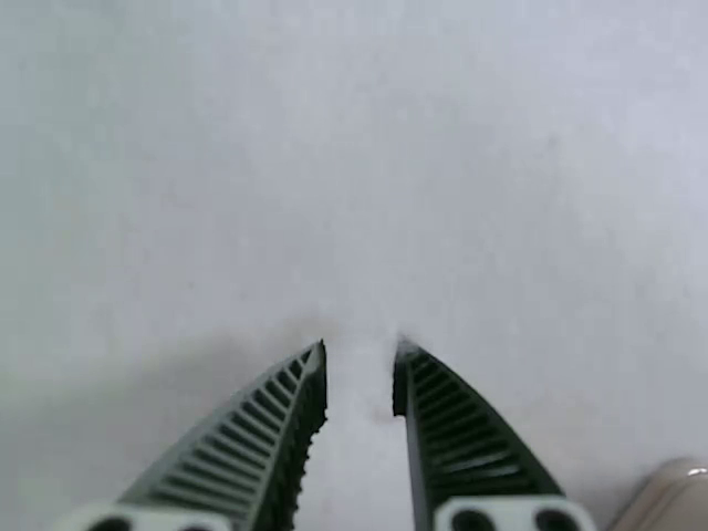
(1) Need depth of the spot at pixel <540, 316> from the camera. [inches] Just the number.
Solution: 5.7
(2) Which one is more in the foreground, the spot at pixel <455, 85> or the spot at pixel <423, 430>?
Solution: spot at pixel <423, 430>
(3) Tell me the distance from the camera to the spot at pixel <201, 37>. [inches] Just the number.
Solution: 5.3
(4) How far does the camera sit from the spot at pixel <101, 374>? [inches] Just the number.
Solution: 5.7
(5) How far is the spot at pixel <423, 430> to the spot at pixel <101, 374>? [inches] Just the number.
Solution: 3.9
